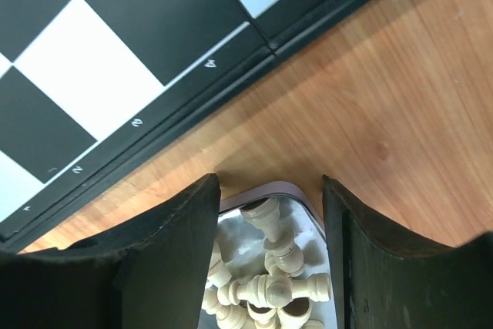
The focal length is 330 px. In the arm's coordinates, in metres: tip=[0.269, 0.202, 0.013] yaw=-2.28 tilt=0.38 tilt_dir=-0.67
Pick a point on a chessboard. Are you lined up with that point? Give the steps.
Chessboard: at (103, 39)
Where the gripper would land: (270, 182)
Error right in the picture ≈ -0.048 m
Error up in the picture ≈ 0.067 m
Picture right, in the arm's axes = (cos(yaw), sin(yaw)) = (cos(-2.28), sin(-2.28)) = (-0.651, -0.759)
Picture up, in the arm's axes = (-sin(yaw), cos(yaw)) = (0.759, -0.651)
Move = error right × picture right + error up × picture up = -0.048 × (-0.651, -0.759) + 0.067 × (0.759, -0.651) = (0.082, -0.007) m
Goal = tip + move = (0.269, 0.202) + (0.082, -0.007) = (0.351, 0.195) m
Distance to move = √(0.082² + (-0.007)²) = 0.082 m
Lined up (within 0.02 m)? 0.082 ≥ 0.02, so no
